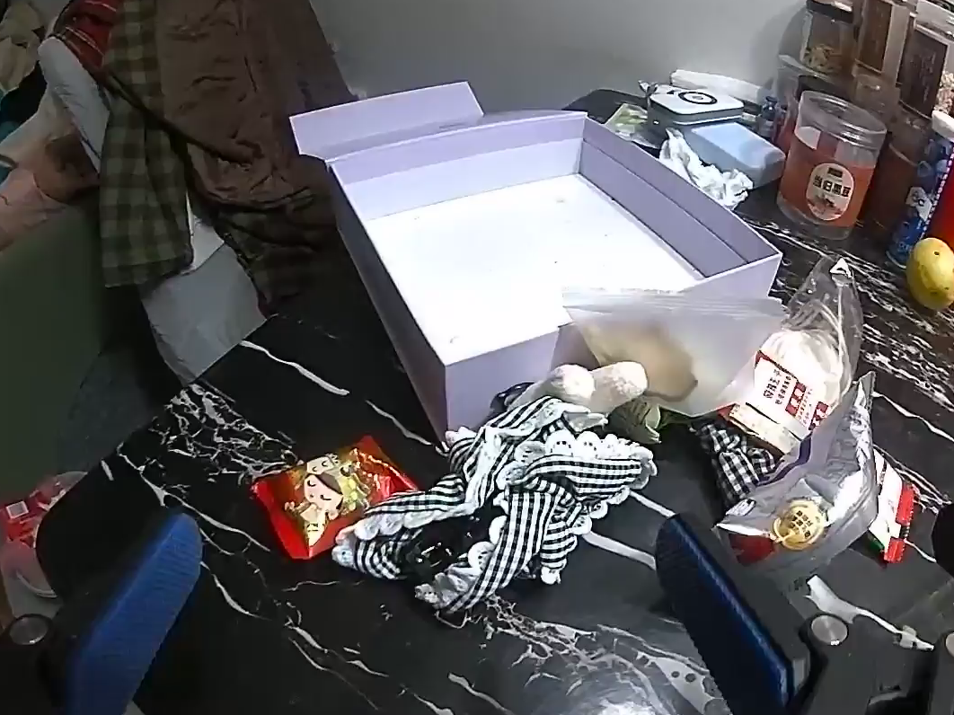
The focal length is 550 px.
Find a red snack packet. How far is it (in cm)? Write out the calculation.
Location: (313, 499)
Endpoints: (273, 525), (389, 460)
Size in the image = √((389 − 273)² + (525 − 460)²) = 133 px
Actual size ≈ 5.7 cm
Depth = focal length × actual size / size in the image = 550 × 5.7 / 133 = 23.6 cm
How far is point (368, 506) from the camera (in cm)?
22.2
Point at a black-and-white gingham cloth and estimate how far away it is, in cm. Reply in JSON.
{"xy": [537, 463], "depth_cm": 19.6}
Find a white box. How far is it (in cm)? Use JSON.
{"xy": [467, 216], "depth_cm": 40.9}
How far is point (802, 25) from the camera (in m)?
0.431
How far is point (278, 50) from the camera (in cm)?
76.3
